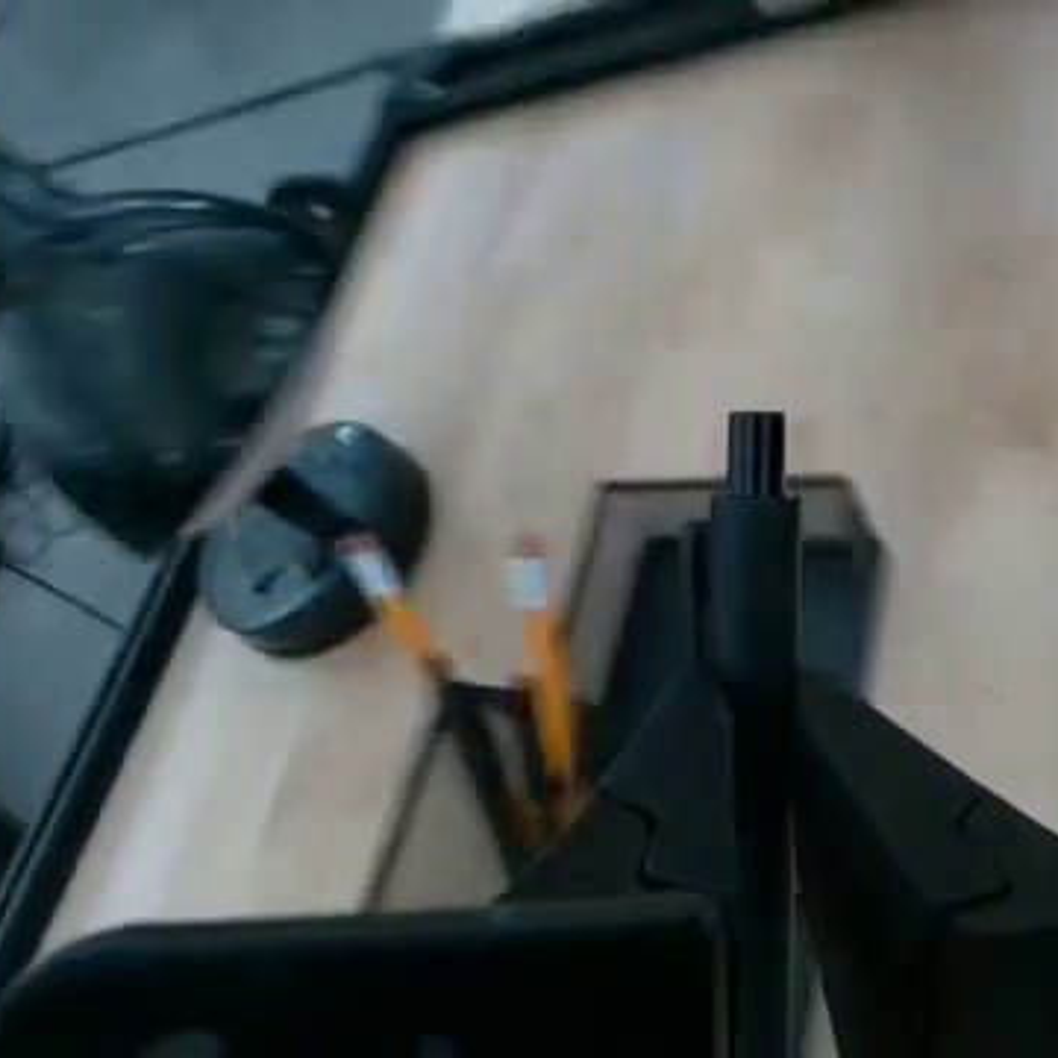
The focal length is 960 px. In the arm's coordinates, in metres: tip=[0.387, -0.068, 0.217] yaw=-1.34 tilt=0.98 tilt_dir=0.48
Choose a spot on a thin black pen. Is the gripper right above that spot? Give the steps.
Thin black pen: pixel (750, 601)
Spot straight below the gripper: (760, 704)
Offset right in the image ≈ 0.002 m
Offset up in the image ≈ 0.006 m
Image right, in the arm's axes = (cos(yaw), sin(yaw)) = (cos(-1.34), sin(-1.34)) = (0.229, -0.973)
Image up, in the arm's axes = (-sin(yaw), cos(yaw)) = (0.973, 0.229)
Move = offset right * image right + offset up * image up = 0.002 * (0.229, -0.973) + 0.006 * (0.973, 0.229) = (0.006, -0.001) m
New position = tip + move = (0.387, -0.068) + (0.006, -0.001) = (0.393, -0.069) m
Length of the move = sqrt(0.006^2 + (-0.001)^2) = 0.006 m
Lined up (within 0.02 m)? 0.006 < 0.02, so yes
